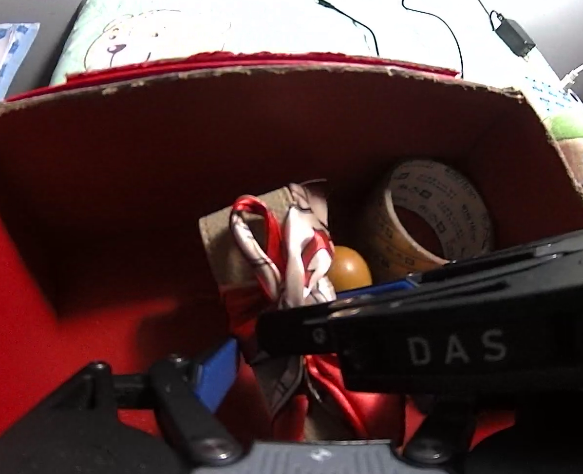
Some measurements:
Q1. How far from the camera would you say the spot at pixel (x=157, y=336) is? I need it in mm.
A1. ~201mm

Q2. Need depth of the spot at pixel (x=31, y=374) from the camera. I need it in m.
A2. ~0.134m

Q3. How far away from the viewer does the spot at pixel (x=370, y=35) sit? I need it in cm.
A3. ~39.4cm

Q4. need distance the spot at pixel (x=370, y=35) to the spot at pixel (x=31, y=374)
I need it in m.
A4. ~0.465m

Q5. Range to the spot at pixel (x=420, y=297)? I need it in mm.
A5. ~73mm

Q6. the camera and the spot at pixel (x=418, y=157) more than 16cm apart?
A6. yep

